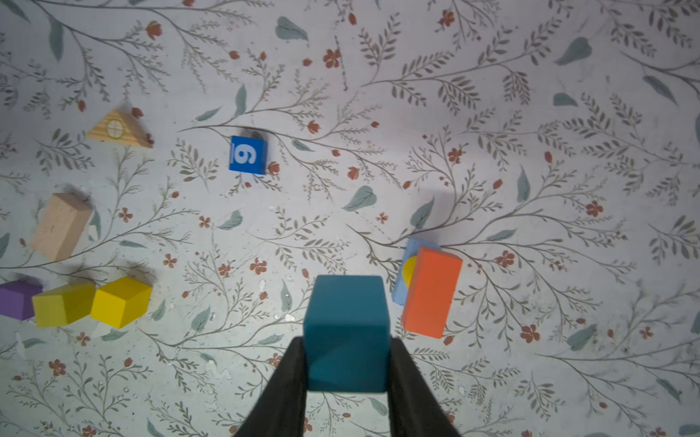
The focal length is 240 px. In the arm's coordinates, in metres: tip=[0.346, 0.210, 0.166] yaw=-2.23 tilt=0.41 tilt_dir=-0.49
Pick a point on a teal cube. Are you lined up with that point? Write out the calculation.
Teal cube: at (346, 325)
Going straight down, the gripper lands at: (344, 352)
Offset right in the picture ≈ 0.002 m
Offset up in the picture ≈ 0.015 m
Picture right, in the arm's axes = (cos(yaw), sin(yaw)) = (cos(-2.23), sin(-2.23)) = (-0.612, -0.790)
Picture up, in the arm's axes = (-sin(yaw), cos(yaw)) = (0.790, -0.612)
Move = offset right × picture right + offset up × picture up = 0.002 × (-0.612, -0.790) + 0.015 × (0.790, -0.612) = (0.011, -0.011) m
New position = tip + move = (0.346, 0.210) + (0.011, -0.011) = (0.357, 0.199) m
Distance to move = √(0.011² + (-0.011)²) = 0.016 m
Lined up (within 0.02 m)? 0.016 < 0.02, so yes
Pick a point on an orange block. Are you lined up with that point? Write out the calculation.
Orange block: at (431, 291)
Going straight down, the gripper lands at: (344, 352)
Offset right in the picture ≈ 0.058 m
Offset up in the picture ≈ -0.009 m (as if seen from straight overhead; perspective puts the point's pixel above the landing spot)
Picture right, in the arm's axes = (cos(yaw), sin(yaw)) = (cos(-2.23), sin(-2.23)) = (-0.612, -0.790)
Picture up, in the arm's axes = (-sin(yaw), cos(yaw)) = (0.790, -0.612)
Move = offset right × picture right + offset up × picture up = 0.058 × (-0.612, -0.790) + (-0.009) × (0.790, -0.612) = (-0.043, -0.040) m
New position = tip + move = (0.346, 0.210) + (-0.043, -0.040) = (0.303, 0.170) m
Distance to move = √((-0.043)² + (-0.040)²) = 0.059 m
Lined up (within 0.02 m)? 0.059 ≥ 0.02, so no
